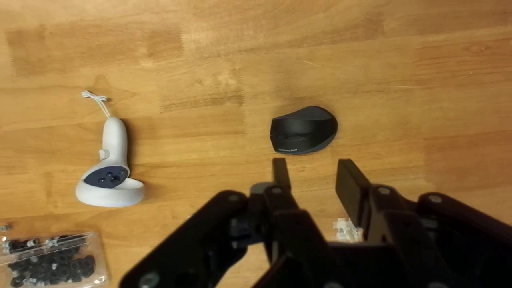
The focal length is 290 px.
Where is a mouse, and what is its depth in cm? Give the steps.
Position in the image: (304, 130)
Edges: (271, 142), (337, 120)
Apparent span = √((337 − 271)² + (142 − 120)²) = 70 px
True span ≈ 10.4 cm
Distance = focal length × true span / apparent span = 290 × 10.4 / 70 = 43.1 cm
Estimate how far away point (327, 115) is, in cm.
43.7
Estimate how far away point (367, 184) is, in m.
0.14
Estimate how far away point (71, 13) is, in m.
0.45
